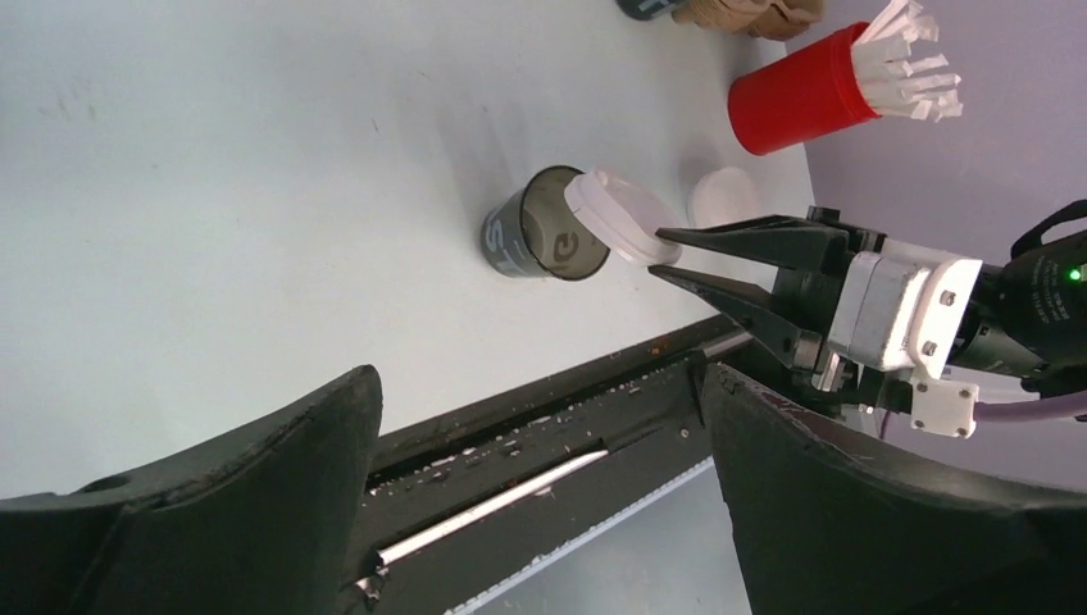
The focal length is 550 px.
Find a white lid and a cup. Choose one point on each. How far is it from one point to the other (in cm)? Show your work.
White lid: at (617, 208), depth ≈ 33.3 cm
Cup: at (541, 218), depth ≈ 44.0 cm
Gap in the image plane ≈ 4.8 cm
Depth gap = 44.0 - 33.3 = 10.7 cm
Straight-line distance = √(gap in the image plane² + depth gap²) = √(4.8² + 10.7²) = 11.7 cm
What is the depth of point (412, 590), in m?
0.423
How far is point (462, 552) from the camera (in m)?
0.448
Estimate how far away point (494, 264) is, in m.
0.471
